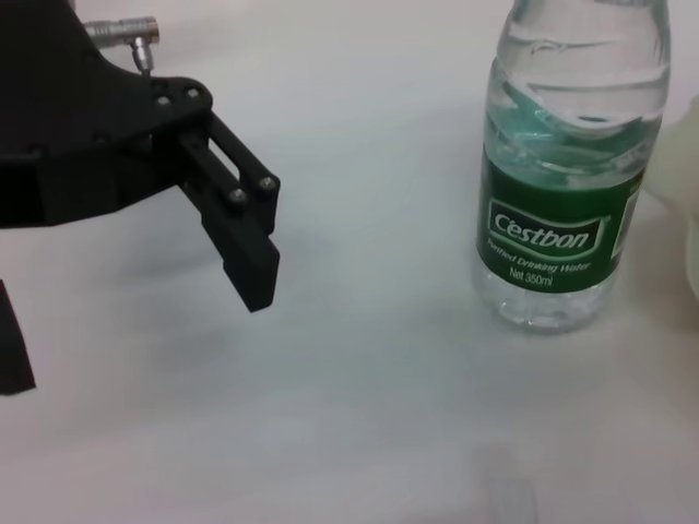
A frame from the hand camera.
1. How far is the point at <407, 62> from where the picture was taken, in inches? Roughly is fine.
Its depth is about 18 inches.
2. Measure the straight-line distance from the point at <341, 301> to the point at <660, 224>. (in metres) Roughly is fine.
Looks like 0.16 metres.
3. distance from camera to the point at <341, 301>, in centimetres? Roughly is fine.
Roughly 31 centimetres from the viewpoint.
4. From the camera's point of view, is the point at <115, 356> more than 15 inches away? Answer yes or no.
no
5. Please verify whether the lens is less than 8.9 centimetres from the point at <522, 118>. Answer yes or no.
no
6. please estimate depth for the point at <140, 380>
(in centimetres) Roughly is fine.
Maybe 28 centimetres.
